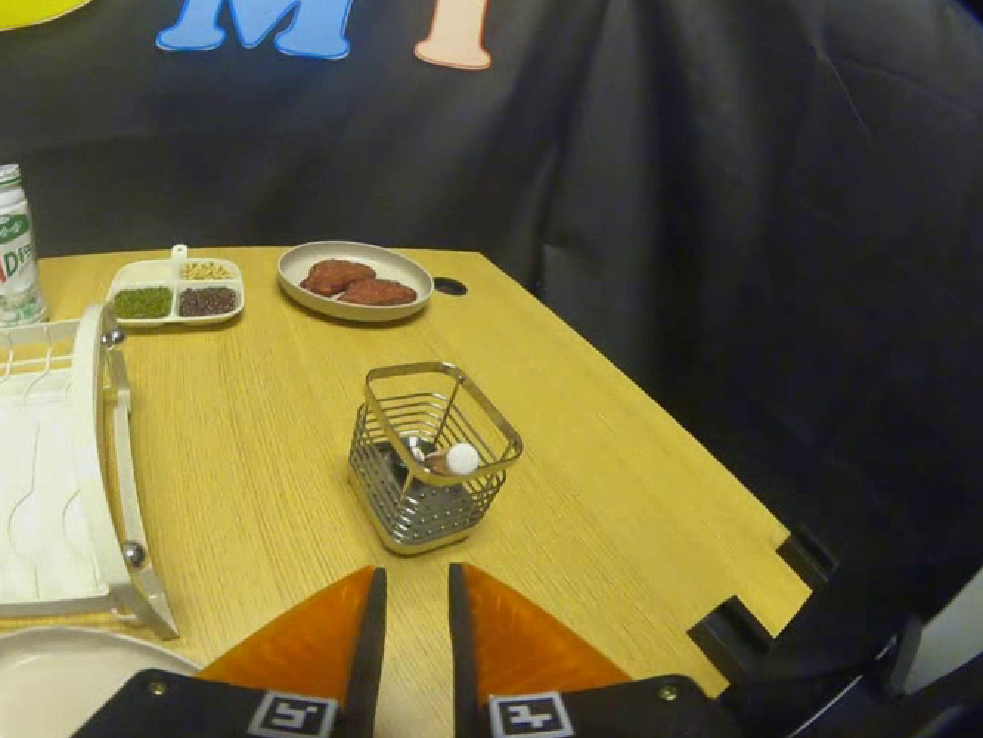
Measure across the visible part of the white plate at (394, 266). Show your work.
Actual size: about 18.4 cm
Edge pixels: (277, 270), (431, 292)
Size in the image = sqrt((431 - 277)^2 + (292 - 270)^2) = 156 px
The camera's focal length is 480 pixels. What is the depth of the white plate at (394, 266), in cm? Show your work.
Distance from the camera = focal length * actual size / size in the image = 480 * 18.4 / 156 = 56.6 cm
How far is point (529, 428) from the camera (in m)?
0.407
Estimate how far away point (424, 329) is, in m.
0.515
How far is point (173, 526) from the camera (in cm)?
24.4
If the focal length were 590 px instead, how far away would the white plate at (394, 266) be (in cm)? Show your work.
Distance from the camera = focal length * actual size / size in the image = 590 * 18.4 / 156 = 69.6 cm
